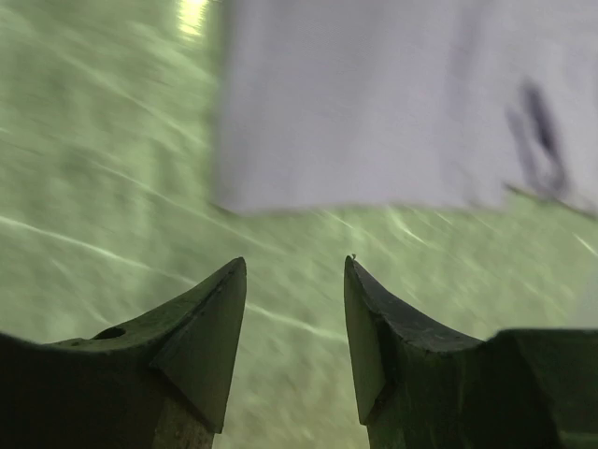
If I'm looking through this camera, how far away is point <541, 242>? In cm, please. 39.0 cm
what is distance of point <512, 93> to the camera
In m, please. 0.294 m
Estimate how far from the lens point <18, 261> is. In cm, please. 18.0 cm
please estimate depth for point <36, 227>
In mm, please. 178 mm
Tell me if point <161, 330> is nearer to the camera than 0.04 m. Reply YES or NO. NO
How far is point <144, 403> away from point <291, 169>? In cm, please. 18.1 cm
